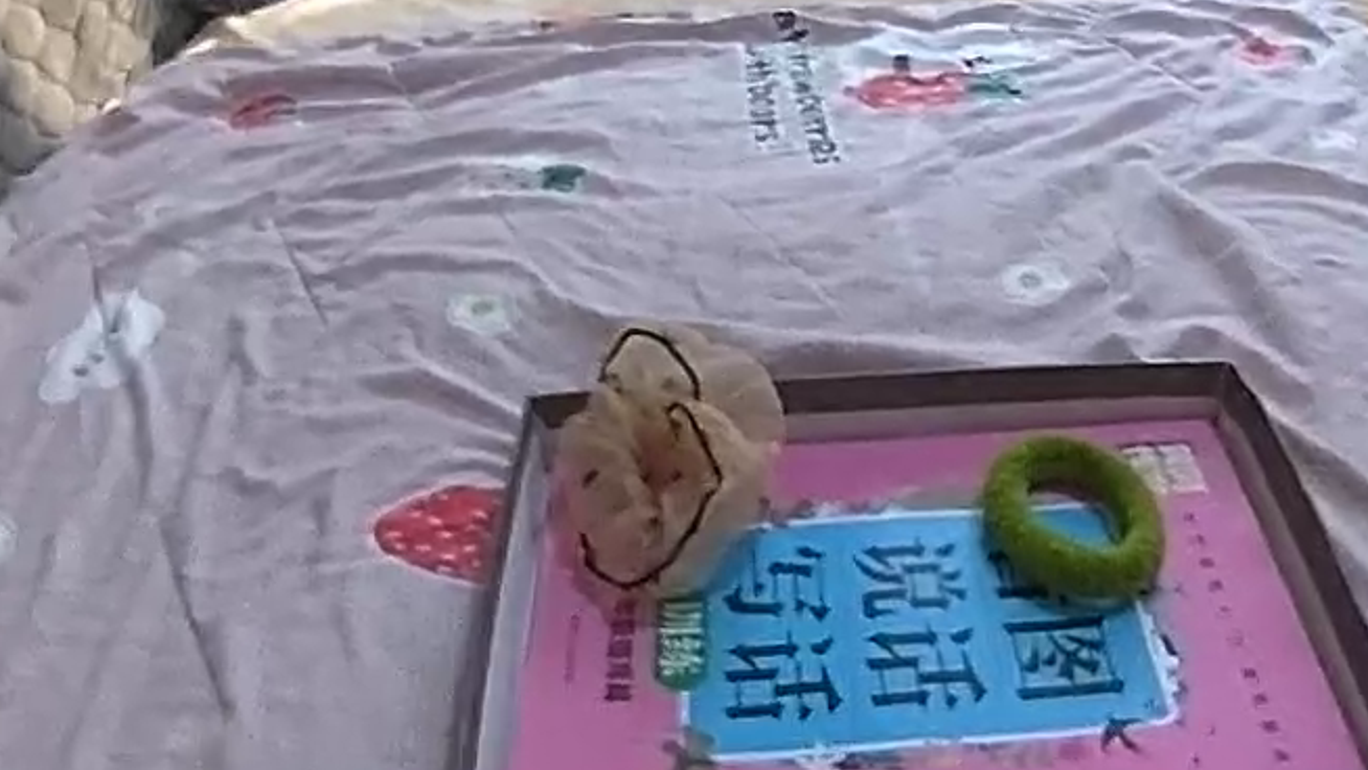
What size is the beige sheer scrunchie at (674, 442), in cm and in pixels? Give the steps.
Real span ≈ 10.5 cm
Opposite edges: (594, 583), (735, 348)
Span in pixels = √((735 − 594)² + (583 − 348)²) = 274 px
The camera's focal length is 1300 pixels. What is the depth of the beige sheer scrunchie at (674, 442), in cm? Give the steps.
Depth = focal length × real span / span in pixels = 1300 × 10.5 / 274 = 49.8 cm
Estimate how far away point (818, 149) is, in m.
0.76
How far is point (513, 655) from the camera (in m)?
0.44
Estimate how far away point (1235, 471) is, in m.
0.53
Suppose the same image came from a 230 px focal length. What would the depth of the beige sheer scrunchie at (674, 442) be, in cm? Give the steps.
Depth = focal length × real span / span in pixels = 230 × 10.5 / 274 = 8.8 cm
